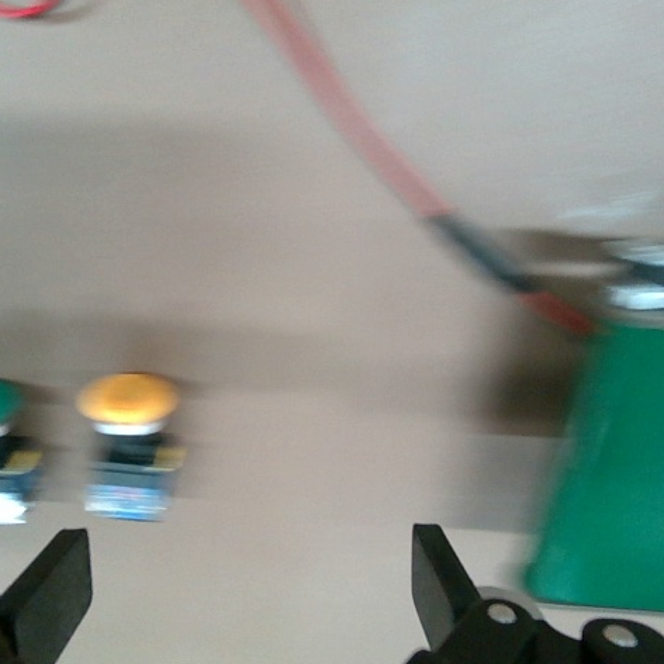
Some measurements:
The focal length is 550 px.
What's your best estimate of how long the yellow-capped button is? Measure in cm. Tell me briefly. Answer: Roughly 6 centimeters.
What's the depth to the yellow-capped button? Measure in cm. Answer in a sentence. Answer: The camera is 27 centimeters from the yellow-capped button.
